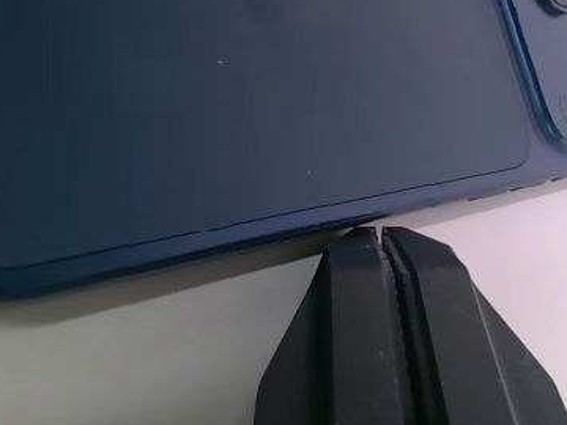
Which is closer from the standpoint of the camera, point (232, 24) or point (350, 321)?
point (350, 321)

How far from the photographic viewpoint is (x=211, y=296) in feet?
0.302

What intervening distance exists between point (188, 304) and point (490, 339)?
4.3cm

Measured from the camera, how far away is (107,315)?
8.5 centimetres

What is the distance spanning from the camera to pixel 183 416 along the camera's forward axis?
0.087m

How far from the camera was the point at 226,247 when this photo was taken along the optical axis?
89 mm

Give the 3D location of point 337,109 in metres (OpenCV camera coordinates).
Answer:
(0.009, -0.017, 0.105)

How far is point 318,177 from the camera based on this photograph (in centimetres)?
9.9

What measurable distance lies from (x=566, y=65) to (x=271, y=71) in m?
0.089

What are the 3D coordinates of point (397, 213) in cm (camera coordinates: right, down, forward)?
(2.0, 0.0, 10.8)

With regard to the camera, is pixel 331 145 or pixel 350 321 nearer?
pixel 350 321

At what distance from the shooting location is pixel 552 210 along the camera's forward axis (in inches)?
5.76

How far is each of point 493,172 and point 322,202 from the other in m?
0.048

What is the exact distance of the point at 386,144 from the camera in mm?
109

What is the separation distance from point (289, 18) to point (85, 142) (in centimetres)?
4.0

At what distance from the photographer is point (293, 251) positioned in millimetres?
99

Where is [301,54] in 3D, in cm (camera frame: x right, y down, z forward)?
(0.3, -2.6, 10.2)

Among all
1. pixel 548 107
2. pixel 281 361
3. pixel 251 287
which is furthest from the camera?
pixel 548 107

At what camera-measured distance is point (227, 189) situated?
0.297 feet

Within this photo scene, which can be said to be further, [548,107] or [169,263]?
[548,107]

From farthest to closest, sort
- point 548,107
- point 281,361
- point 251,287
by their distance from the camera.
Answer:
point 548,107, point 251,287, point 281,361

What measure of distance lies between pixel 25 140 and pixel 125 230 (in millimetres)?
16

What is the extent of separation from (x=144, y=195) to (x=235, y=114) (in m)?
0.020
